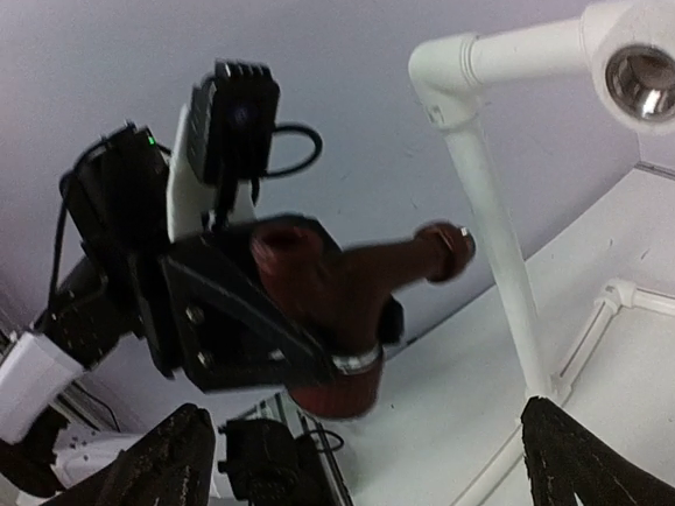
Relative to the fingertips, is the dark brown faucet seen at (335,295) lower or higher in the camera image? higher
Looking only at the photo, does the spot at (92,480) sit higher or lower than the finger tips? lower
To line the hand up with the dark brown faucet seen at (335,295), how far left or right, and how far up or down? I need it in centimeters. left 1.2 cm, up 1.2 cm
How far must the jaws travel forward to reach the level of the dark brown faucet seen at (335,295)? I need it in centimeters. 4.2 cm
